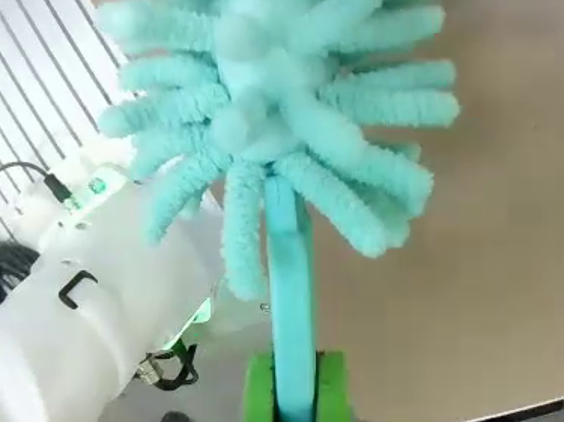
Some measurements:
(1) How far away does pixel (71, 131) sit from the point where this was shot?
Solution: Around 50.9 centimeters.
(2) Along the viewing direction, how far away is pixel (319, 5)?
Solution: Around 9.3 centimeters.
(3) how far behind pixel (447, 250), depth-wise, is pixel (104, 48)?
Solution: Around 16.1 centimeters.
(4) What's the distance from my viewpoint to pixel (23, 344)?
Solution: Around 31.8 centimeters.
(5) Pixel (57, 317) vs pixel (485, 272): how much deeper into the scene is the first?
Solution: Around 5.3 centimeters.
